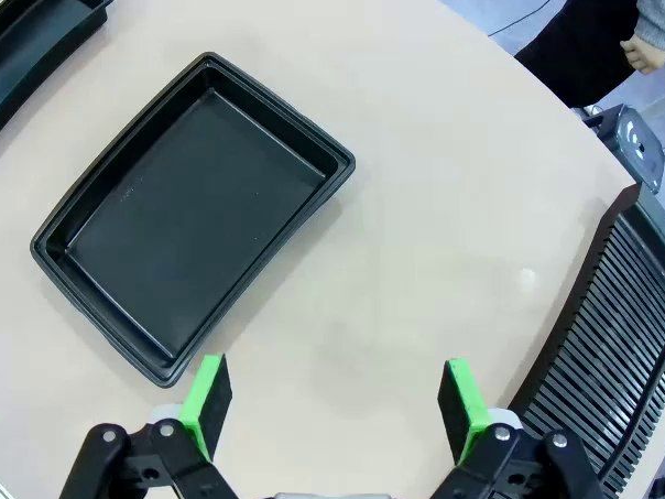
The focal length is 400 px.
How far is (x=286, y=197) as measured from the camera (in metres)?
0.271

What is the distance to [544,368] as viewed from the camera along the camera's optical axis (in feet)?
0.877

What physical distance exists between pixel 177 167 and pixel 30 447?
24.7 cm

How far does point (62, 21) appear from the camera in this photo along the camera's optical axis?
0.265m

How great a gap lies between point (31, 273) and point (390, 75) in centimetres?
32.4

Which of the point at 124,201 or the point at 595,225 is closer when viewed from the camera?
the point at 124,201

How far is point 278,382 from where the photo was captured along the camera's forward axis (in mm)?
251

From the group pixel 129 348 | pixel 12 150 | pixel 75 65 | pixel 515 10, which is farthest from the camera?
pixel 515 10

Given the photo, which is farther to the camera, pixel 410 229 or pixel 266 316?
pixel 410 229

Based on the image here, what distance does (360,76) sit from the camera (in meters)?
0.299

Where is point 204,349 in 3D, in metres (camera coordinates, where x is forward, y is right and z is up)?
(0.246, -0.085, -0.066)

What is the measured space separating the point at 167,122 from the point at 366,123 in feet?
0.488

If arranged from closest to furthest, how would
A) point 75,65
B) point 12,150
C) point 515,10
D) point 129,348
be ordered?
point 129,348 → point 12,150 → point 75,65 → point 515,10

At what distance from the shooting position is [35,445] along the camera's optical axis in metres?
0.209

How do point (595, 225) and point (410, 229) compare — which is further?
point (595, 225)

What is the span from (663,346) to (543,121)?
0.255m

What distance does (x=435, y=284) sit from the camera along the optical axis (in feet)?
0.919

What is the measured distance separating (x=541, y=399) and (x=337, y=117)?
0.874 feet

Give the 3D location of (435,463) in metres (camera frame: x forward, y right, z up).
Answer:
(0.258, 0.077, -0.159)

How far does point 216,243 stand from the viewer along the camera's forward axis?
25.8cm

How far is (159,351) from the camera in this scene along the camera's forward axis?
23.3 centimetres

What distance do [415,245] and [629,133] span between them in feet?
3.876

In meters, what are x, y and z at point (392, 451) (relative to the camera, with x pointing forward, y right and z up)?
(0.255, 0.043, -0.144)
